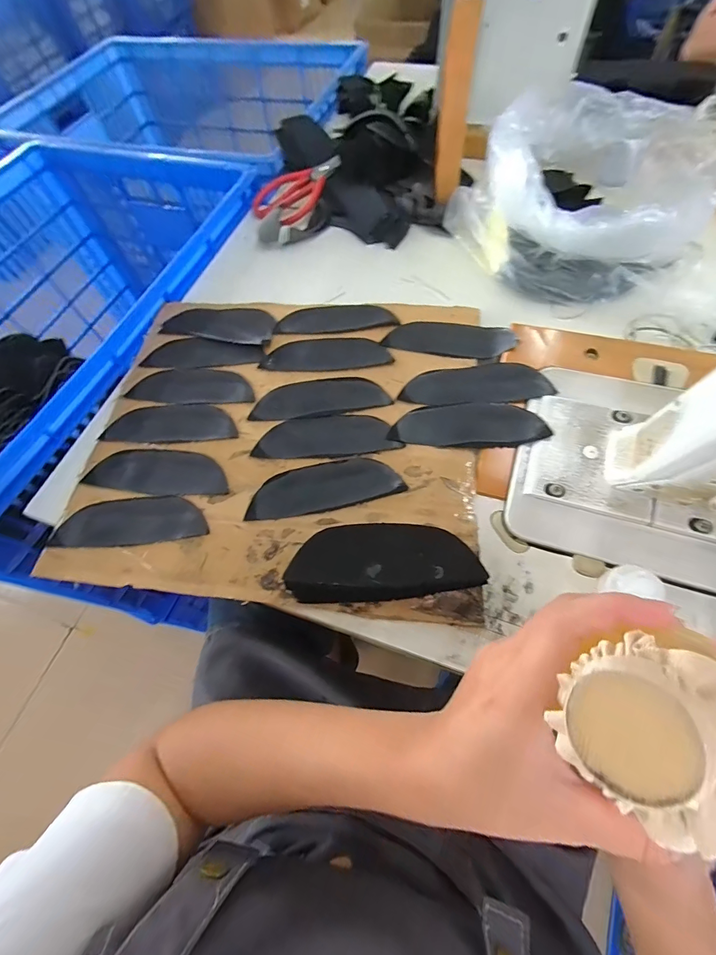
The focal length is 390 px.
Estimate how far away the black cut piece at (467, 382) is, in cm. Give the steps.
Endpoints: (398, 396), (554, 389)
True span ≈ 16.1 cm
Span in the image = √((554 - 398)² + (396 - 389)²) = 156 px
Depth = focal length × true span / span in the image = 390 × 16.1 / 156 = 40.3 cm
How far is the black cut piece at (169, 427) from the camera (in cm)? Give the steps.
Endpoints: (101, 435), (237, 428)
True span ≈ 14.4 cm
Span in the image = √((237 - 101)² + (435 - 428)²) = 136 px
Depth = focal length × true span / span in the image = 390 × 14.4 / 136 = 41.3 cm
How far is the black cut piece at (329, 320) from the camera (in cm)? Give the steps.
Endpoints: (274, 327), (398, 319)
True span ≈ 14.8 cm
Span in the image = √((398 - 274)² + (327 - 319)²) = 124 px
Depth = focal length × true span / span in the image = 390 × 14.8 / 124 = 46.5 cm
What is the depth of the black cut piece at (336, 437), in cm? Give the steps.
Endpoints: (251, 455), (402, 445)
True span ≈ 15.2 cm
Span in the image = √((402 - 251)² + (455 - 445)²) = 151 px
Depth = focal length × true span / span in the image = 390 × 15.2 / 151 = 39.3 cm
